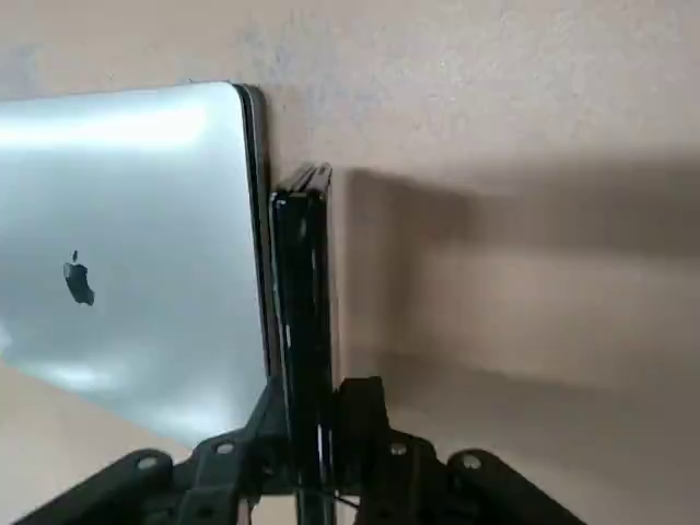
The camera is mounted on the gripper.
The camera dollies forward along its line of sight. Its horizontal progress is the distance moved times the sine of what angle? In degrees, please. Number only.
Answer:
32
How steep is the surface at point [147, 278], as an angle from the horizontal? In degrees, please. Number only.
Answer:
1
